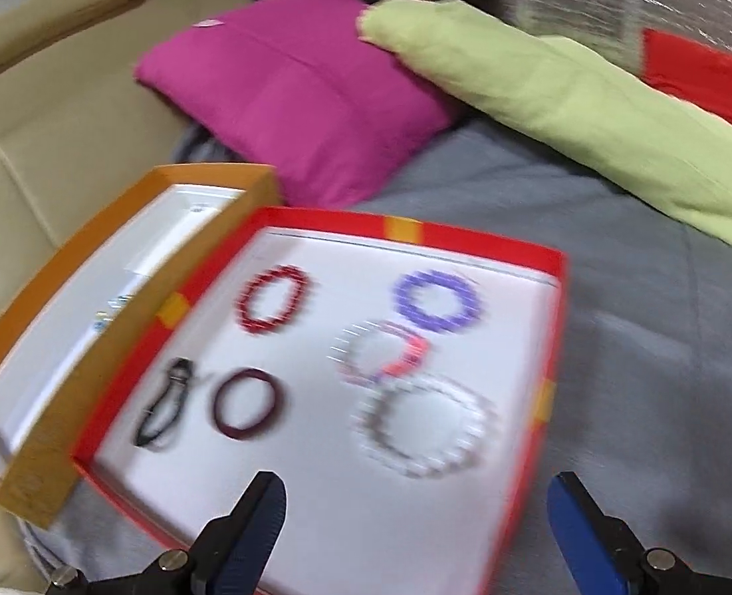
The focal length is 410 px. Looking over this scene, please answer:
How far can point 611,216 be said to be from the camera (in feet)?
1.178

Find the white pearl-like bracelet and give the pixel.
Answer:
(424, 426)

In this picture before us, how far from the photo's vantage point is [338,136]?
401 millimetres

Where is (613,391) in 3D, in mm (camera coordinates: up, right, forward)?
(-53, 152, 213)

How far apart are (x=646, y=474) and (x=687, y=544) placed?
4.9 cm

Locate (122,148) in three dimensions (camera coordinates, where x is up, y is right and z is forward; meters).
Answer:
(0.209, -0.323, 0.447)

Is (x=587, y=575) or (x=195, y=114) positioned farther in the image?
(x=195, y=114)

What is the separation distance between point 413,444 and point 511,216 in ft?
0.818

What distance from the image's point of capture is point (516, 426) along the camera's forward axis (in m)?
0.202

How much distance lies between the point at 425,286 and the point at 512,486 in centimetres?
15.4

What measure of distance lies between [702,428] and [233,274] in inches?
14.78

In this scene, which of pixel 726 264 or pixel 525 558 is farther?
pixel 726 264

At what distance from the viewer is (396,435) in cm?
20.8

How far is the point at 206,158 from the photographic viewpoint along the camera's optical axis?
49.4cm

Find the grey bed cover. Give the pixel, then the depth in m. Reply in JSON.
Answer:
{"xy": [647, 313], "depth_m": 0.260}

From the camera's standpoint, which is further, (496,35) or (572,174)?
(572,174)

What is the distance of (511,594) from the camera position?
0.462 feet

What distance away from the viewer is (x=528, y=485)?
179mm

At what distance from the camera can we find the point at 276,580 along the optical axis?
0.536 ft
